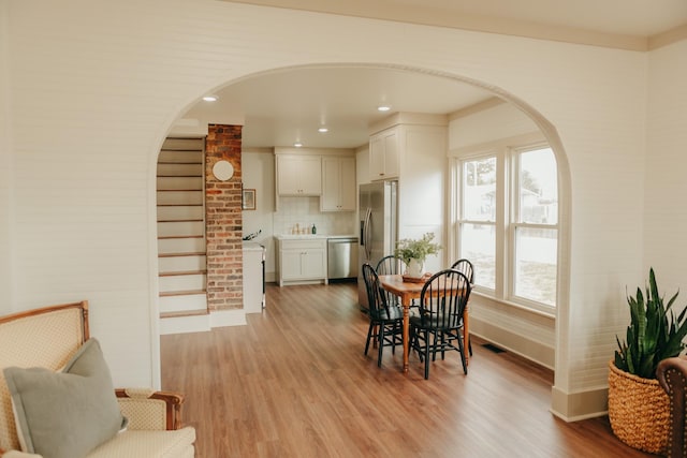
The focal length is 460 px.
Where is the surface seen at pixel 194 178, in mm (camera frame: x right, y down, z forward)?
(-2073, -703, 6363)

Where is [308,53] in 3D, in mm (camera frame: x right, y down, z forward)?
(-193, -976, 2531)

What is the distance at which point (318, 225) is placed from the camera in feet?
30.1

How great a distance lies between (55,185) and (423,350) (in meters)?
3.28

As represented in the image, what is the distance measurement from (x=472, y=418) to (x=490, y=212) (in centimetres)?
252

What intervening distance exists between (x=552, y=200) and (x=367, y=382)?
2.37 metres

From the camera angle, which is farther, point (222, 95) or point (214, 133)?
point (214, 133)

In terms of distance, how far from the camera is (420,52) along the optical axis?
2.73m

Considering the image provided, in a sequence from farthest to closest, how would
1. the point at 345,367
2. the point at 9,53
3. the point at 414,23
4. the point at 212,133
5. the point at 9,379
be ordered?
1. the point at 212,133
2. the point at 345,367
3. the point at 414,23
4. the point at 9,53
5. the point at 9,379

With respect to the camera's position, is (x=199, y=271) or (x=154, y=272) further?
(x=199, y=271)

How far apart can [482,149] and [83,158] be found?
3.98m

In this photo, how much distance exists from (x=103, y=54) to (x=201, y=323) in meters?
3.84

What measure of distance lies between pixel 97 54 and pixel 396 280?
3235 mm

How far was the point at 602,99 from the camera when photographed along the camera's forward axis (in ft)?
10.4

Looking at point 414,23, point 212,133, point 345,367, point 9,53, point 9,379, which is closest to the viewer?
point 9,379

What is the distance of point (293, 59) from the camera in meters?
2.51

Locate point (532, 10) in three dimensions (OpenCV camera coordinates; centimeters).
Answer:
(114, -132, 274)

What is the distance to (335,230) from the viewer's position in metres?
9.29

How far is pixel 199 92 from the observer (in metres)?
2.35

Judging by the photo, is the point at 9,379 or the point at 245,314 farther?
the point at 245,314

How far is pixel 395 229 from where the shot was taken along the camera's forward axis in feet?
19.1

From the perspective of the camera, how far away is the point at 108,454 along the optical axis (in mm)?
1825

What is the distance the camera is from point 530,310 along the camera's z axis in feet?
14.4
